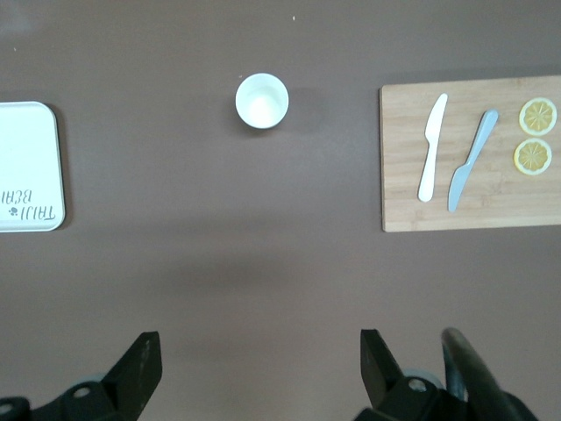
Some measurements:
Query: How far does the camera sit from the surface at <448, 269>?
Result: The distance between the lens and the surface at <448, 269> is 58.1 centimeters.
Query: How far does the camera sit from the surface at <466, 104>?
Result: The distance between the lens and the surface at <466, 104> is 54.1 centimeters.
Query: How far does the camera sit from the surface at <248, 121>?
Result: The distance between the lens and the surface at <248, 121> is 49.5 centimeters.
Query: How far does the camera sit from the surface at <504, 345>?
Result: The distance between the lens and the surface at <504, 345> is 59.1 centimeters.
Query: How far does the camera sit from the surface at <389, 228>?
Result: The distance between the lens and the surface at <389, 228> is 56.8 centimeters.
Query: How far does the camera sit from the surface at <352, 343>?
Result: The distance between the lens and the surface at <352, 343> is 59.9 centimeters.
